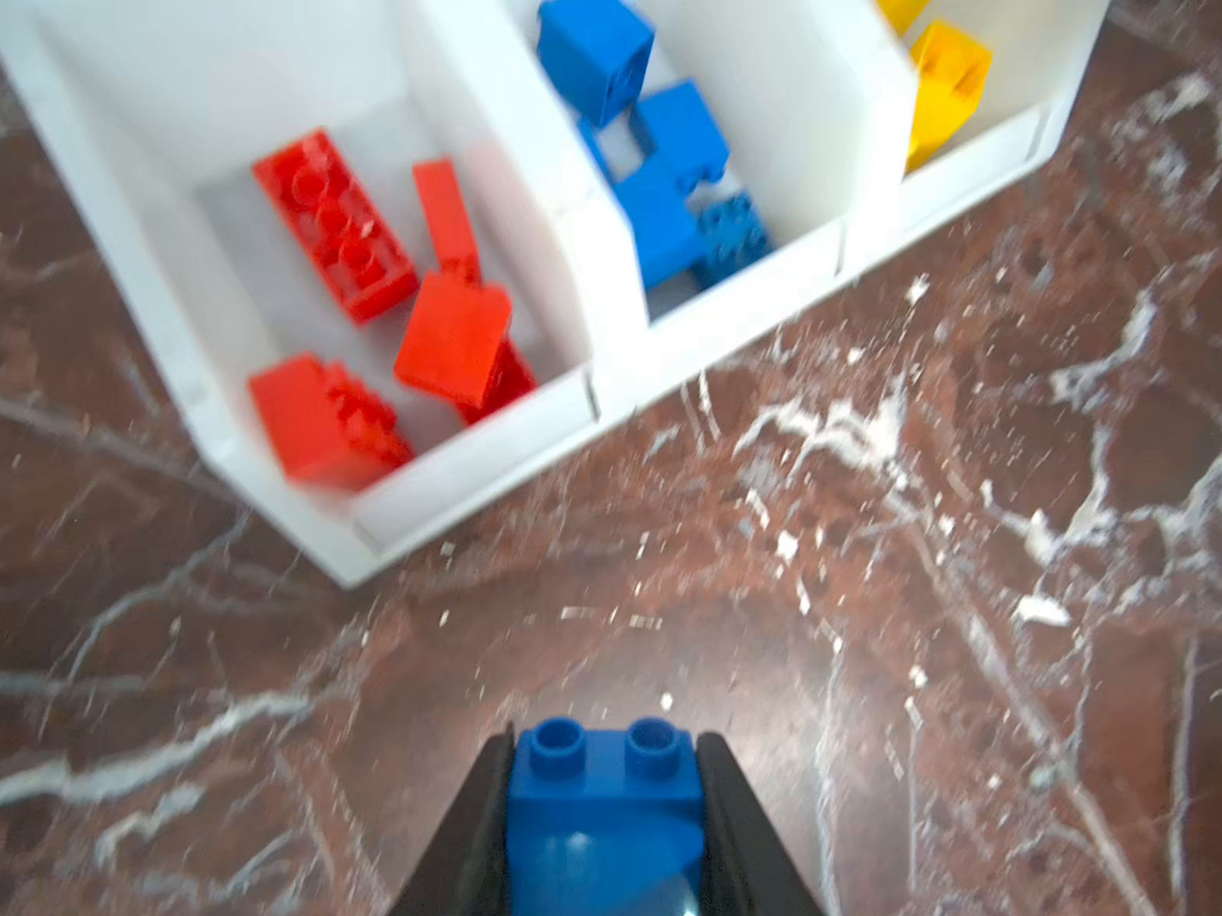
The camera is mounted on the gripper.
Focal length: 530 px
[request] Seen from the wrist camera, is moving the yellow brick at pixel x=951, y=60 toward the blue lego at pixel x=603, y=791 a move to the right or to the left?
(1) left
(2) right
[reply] 1
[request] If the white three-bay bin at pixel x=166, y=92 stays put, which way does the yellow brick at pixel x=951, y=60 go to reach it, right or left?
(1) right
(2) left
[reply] 2
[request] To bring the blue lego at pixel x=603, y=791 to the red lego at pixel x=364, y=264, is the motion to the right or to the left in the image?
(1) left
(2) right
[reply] 1
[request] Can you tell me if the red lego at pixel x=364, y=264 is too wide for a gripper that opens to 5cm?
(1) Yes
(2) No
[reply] 2
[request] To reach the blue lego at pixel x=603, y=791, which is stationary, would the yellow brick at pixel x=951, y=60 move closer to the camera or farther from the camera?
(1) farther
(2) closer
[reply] 2
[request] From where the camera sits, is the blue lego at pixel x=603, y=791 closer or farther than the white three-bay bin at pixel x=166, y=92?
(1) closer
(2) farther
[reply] 1
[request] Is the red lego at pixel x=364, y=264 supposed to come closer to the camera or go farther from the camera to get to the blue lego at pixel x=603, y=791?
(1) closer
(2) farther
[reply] 1
